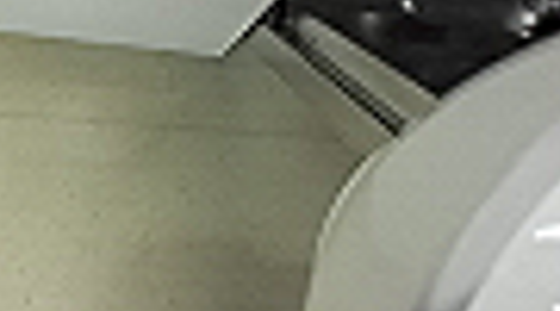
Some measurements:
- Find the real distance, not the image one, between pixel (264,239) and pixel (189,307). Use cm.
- 16.7 cm.
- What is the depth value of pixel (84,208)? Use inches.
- 33.4 in.
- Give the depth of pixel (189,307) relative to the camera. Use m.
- 0.885 m.
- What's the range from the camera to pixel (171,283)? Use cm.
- 88.1 cm.
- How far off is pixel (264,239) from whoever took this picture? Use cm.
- 96.0 cm.
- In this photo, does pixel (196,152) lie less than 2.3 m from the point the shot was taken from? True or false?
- True.
